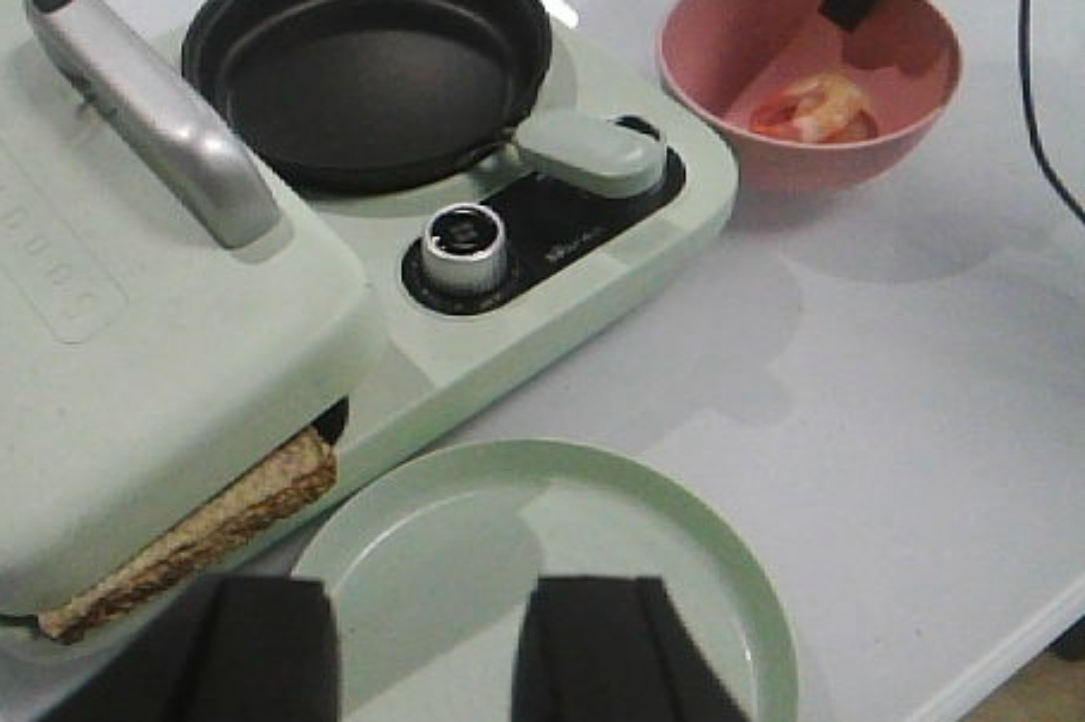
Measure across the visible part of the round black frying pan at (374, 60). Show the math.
True size ≈ 16.4 cm
Opposite edges: (182, 63), (548, 63)
Size in the image = 548 - 182 = 366 px
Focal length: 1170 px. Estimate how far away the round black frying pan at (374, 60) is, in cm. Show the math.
Distance = focal length · true size / size in the image = 1170 · 16.4 / 366 = 52.4 cm
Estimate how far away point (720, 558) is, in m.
0.439
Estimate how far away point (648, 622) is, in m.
0.108
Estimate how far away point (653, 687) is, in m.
0.096
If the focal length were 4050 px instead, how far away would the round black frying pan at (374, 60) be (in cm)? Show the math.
Distance = focal length · true size / size in the image = 4050 · 16.4 / 366 = 181.5 cm
